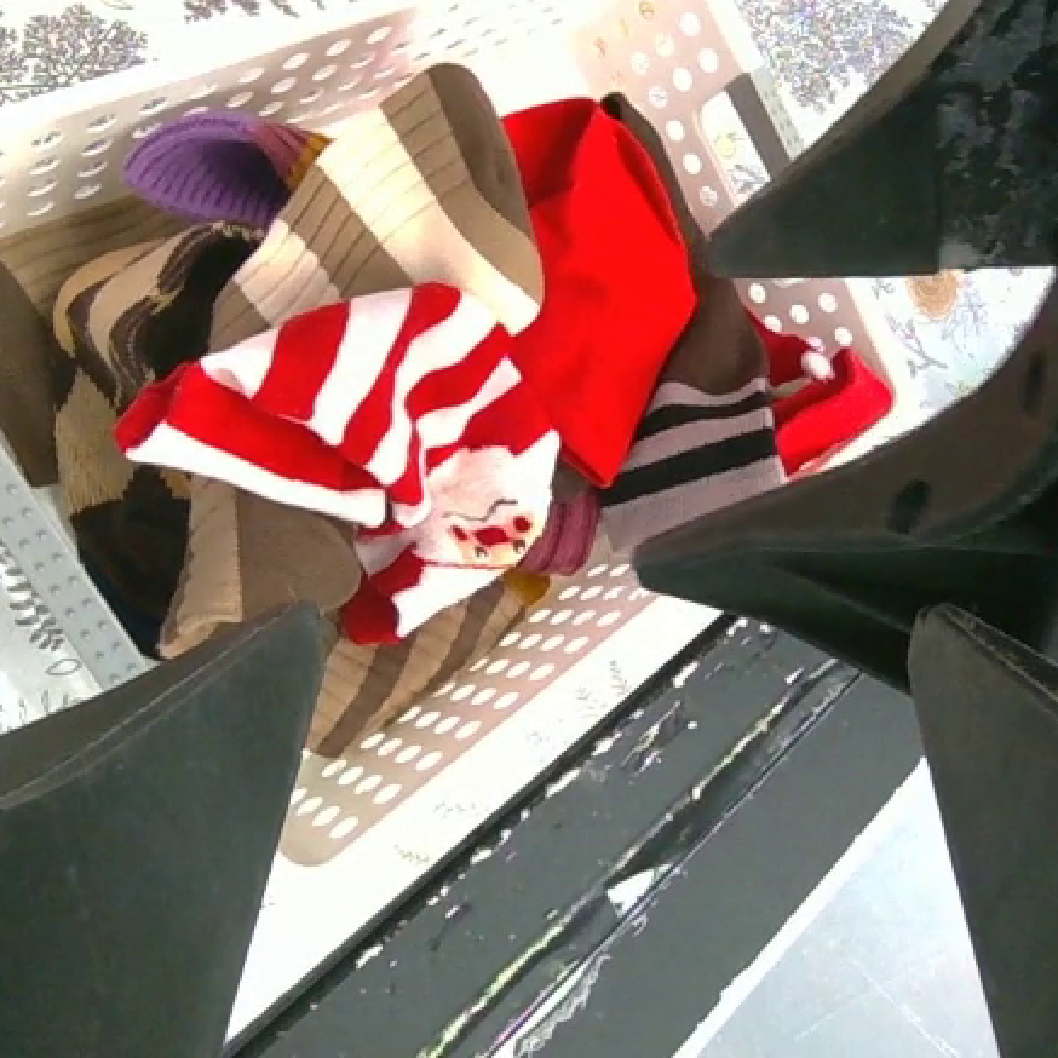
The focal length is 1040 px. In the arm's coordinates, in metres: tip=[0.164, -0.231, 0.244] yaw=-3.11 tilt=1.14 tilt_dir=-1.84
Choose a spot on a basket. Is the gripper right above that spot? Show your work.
Basket: pixel (616, 23)
Where the gripper would land: (242, 648)
Error right in the picture ≈ 0.117 m
Error up in the picture ≈ 0.245 m
Picture right, in the arm's axes = (cos(yaw), sin(yaw)) = (cos(-3.11), sin(-3.11)) = (-1.000, -0.032)
Picture up, in the arm's axes = (-sin(yaw), cos(yaw)) = (0.032, -1.000)
Move = error right · picture right + error up · picture up = 0.117 · (-1.000, -0.032) + 0.245 · (0.032, -1.000) = (-0.109, -0.249) m
New position = tip + move = (0.164, -0.231) + (-0.109, -0.249) = (0.055, -0.480) m
Length of the move = √((-0.109)² + (-0.249)²) = 0.272 m
Lined up (within 0.02 m)? 0.272 ≥ 0.02, so no
